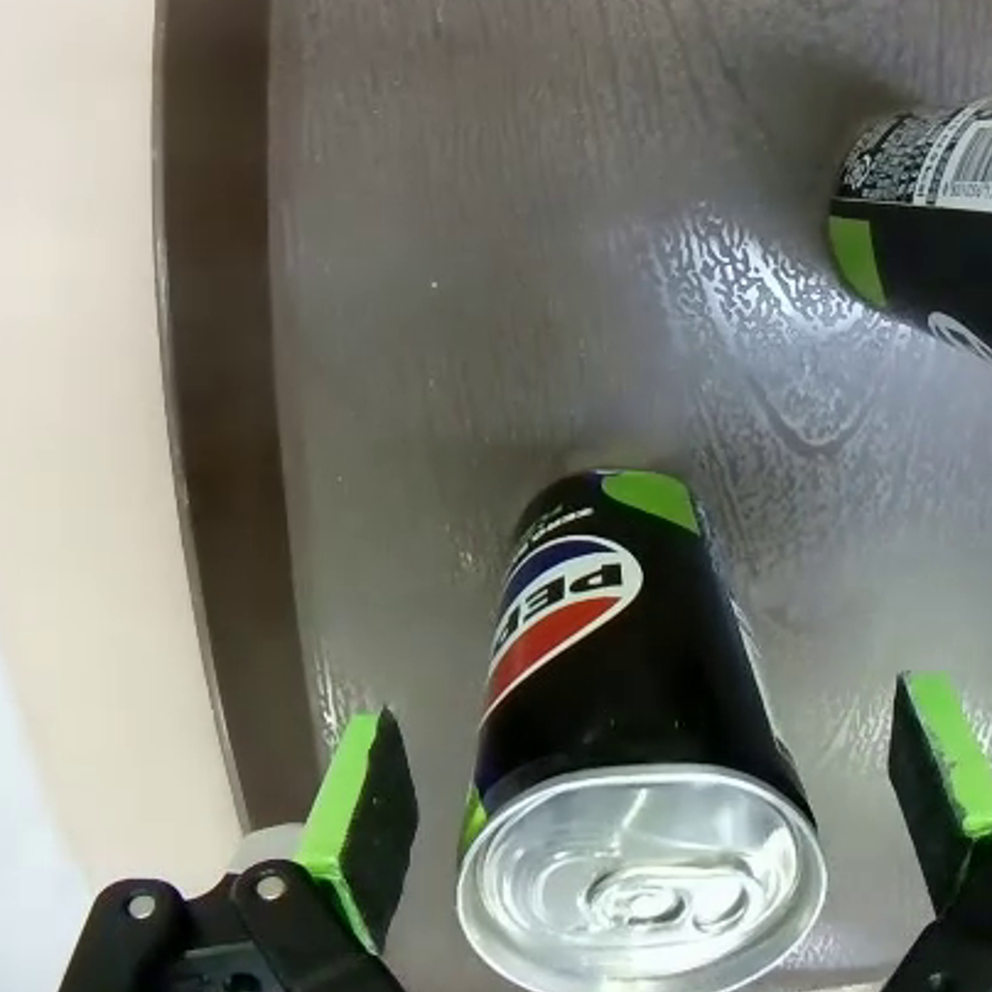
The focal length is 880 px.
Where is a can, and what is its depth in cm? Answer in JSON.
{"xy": [642, 863], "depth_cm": 11.5}
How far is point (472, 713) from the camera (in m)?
0.243
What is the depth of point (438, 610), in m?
0.231
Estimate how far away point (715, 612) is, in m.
0.154
